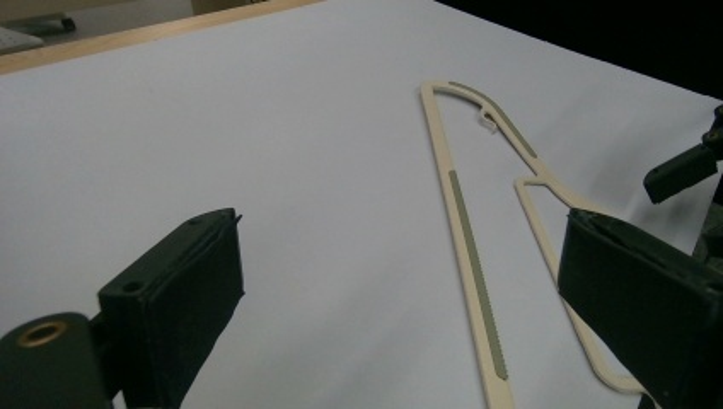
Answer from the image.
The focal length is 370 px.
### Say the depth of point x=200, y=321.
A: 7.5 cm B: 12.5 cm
A: 7.5 cm

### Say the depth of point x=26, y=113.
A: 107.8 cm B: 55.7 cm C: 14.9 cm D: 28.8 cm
D: 28.8 cm

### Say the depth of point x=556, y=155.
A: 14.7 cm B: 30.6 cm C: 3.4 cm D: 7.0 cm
B: 30.6 cm

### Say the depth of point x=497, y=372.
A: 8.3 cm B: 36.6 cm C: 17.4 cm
C: 17.4 cm

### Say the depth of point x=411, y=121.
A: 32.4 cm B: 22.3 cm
A: 32.4 cm

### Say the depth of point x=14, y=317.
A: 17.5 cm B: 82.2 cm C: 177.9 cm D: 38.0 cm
A: 17.5 cm

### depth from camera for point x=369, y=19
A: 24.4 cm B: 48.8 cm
B: 48.8 cm

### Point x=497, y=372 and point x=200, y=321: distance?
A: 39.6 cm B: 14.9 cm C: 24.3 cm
B: 14.9 cm

